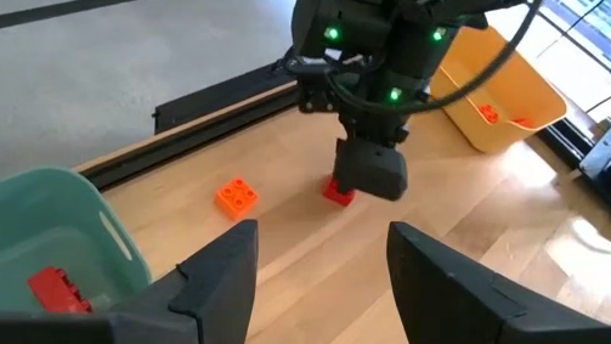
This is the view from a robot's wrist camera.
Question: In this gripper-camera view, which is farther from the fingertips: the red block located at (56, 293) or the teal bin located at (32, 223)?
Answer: teal bin

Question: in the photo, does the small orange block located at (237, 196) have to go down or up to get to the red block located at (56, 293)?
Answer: down

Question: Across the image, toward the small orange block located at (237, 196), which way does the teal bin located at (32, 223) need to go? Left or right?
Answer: right

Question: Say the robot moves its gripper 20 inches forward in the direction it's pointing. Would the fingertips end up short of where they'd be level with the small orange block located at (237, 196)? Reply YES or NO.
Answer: NO

